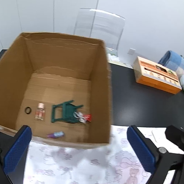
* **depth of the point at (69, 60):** 41 centimeters.
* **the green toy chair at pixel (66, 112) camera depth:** 35 centimeters.
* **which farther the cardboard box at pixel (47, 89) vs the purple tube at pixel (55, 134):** The cardboard box.
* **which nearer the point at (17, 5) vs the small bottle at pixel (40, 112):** The small bottle at pixel (40, 112).
